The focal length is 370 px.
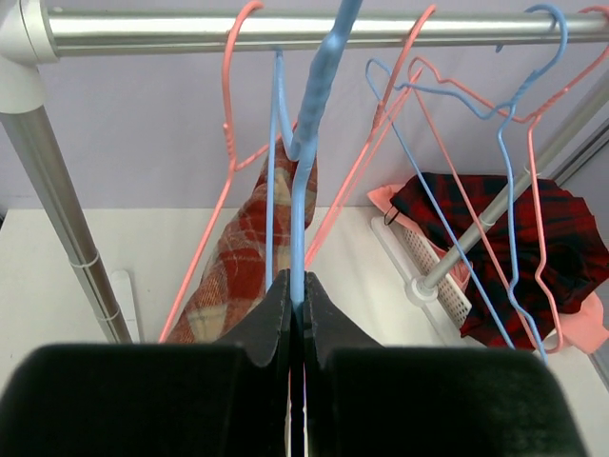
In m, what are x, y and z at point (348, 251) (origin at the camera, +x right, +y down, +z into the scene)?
(0.089, 0.042, 0.776)

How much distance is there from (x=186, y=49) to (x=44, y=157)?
3.96 inches

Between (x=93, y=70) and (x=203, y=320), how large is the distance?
399 mm

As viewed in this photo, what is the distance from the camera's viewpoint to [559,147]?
414 mm

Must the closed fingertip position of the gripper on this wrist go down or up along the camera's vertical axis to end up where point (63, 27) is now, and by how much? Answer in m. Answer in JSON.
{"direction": "up", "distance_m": 0.111}

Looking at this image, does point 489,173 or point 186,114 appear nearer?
point 186,114

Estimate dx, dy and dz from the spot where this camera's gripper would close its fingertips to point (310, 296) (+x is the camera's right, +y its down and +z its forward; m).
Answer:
(0.003, 0.001, -0.034)

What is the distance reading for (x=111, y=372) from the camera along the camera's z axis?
0.105ft

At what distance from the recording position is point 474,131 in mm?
710

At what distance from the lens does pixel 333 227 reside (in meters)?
0.81

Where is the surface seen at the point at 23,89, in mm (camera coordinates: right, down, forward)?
(-134, -67, 174)

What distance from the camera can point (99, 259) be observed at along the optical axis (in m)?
0.30

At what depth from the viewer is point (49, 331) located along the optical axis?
580mm

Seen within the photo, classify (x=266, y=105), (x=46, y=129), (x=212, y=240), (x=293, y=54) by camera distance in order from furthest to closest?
1. (x=212, y=240)
2. (x=266, y=105)
3. (x=293, y=54)
4. (x=46, y=129)

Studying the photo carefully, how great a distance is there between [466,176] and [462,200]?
6.1 cm

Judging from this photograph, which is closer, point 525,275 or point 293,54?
point 293,54

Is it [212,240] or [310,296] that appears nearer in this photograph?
[310,296]

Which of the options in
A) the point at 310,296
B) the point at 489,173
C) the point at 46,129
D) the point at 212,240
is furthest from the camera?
the point at 489,173

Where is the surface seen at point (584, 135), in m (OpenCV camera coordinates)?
(0.581, -0.201, 0.765)

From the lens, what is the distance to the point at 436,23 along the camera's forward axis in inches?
8.93

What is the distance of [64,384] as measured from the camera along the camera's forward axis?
31 millimetres

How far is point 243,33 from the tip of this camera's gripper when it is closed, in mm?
131

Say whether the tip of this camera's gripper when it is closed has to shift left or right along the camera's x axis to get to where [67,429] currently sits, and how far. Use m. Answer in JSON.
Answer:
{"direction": "left", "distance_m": 0.017}

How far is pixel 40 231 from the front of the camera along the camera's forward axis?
2.217ft

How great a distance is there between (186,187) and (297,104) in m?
0.28

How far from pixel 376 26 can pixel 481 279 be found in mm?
579

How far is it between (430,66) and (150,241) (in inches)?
22.65
